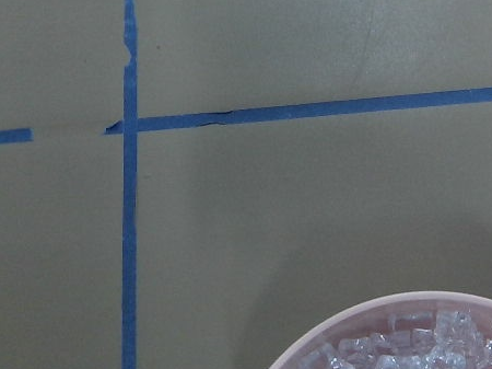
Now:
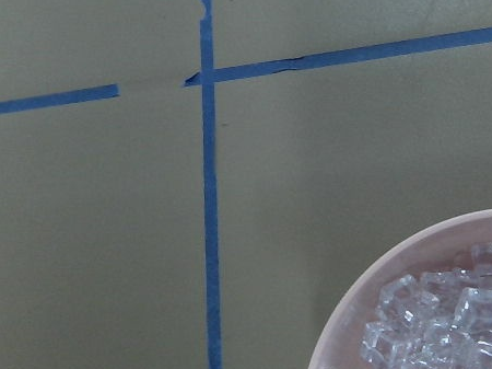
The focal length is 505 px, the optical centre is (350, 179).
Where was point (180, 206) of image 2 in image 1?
[97, 260]
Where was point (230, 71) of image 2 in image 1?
[154, 121]
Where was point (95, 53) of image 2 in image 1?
[8, 93]
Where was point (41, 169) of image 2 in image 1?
out of view
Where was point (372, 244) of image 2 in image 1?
[294, 303]
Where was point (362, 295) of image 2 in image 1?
out of view
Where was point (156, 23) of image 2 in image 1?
[77, 66]
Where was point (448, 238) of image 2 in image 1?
[365, 316]
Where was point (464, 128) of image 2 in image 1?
[386, 190]
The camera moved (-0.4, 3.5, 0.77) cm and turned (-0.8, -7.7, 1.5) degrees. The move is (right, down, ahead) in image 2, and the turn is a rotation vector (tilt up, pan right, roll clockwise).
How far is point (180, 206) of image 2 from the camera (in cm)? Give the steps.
Same point in image 1: (97, 260)
Lens distortion: small
Corrected for the turn = (97, 260) rotated by (0.8, 7.7, -1.5) degrees = (179, 254)
Shift in y = 254 − 206 = 48 px
Pixels from centre = 254 − 179 = 75 px
Depth = (focal length × move down − pixels from centre × move ahead) / shift = (505 × 3.5 − 75 × 0.77) / 48 = (1767.5 − 57.75) / 48 = 1709.75 / 48 = 35.6 cm
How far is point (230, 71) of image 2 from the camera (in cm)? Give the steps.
Same point in image 1: (154, 121)
Lens distortion: small
Corrected for the turn = (154, 121) rotated by (0.8, 7.7, -1.5) degrees = (227, 120)
Shift in y = 120 − 71 = 49 px
Pixels from centre = 120 − 179 = -59 px
Depth = (focal length × move down − pixels from centre × move ahead) / shift = (505 × 3.5 − (-59) × 0.77) / 49 = (1767.5 − (-45.43)) / 49 = 1812.93 / 49 = 37.0 cm
